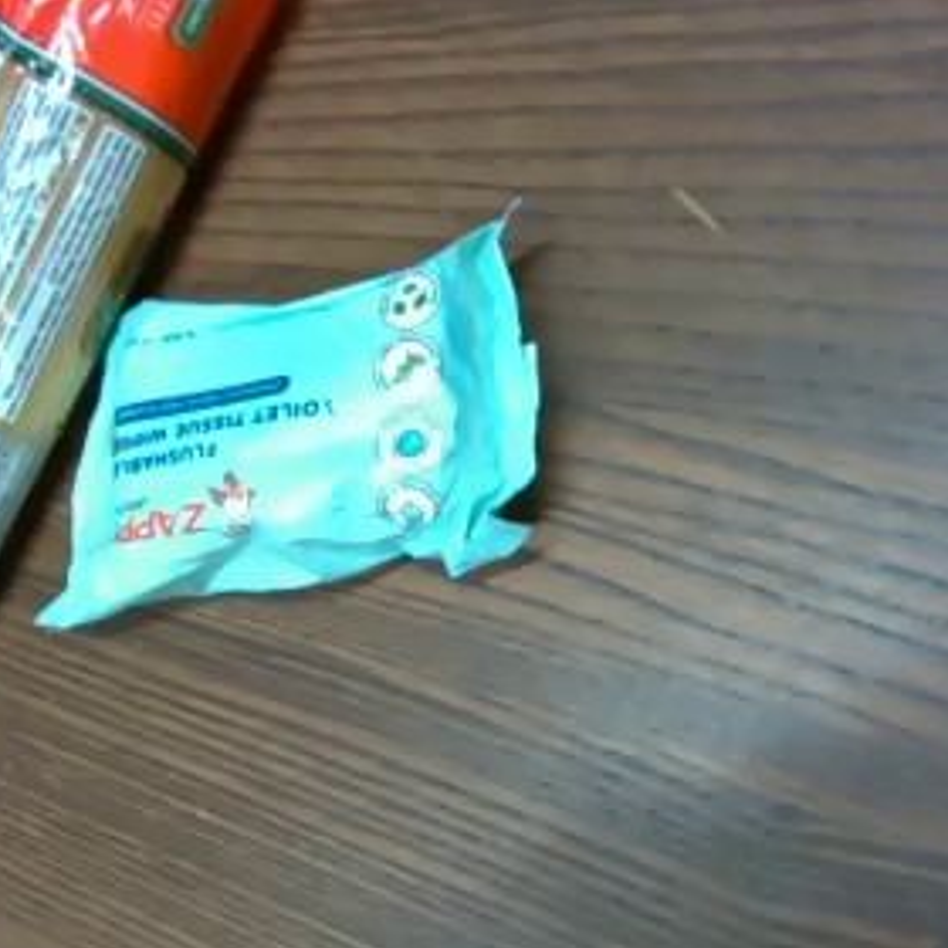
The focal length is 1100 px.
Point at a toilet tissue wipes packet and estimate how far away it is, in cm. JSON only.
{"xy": [313, 424], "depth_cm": 22.9}
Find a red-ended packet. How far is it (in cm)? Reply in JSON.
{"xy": [15, 170], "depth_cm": 25.5}
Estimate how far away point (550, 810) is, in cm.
23.8
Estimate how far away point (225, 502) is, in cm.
23.6
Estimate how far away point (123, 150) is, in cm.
25.9
